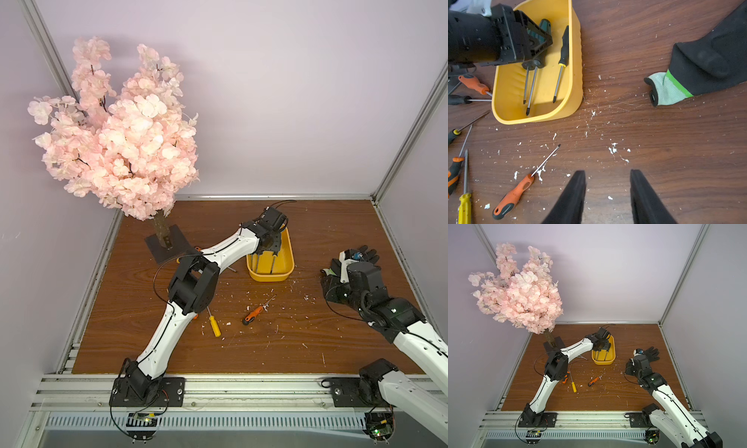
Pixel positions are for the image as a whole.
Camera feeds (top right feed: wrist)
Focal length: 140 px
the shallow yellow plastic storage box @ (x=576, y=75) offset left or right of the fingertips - left by 5.0 cm
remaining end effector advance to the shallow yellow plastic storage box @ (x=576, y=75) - 17.4 cm
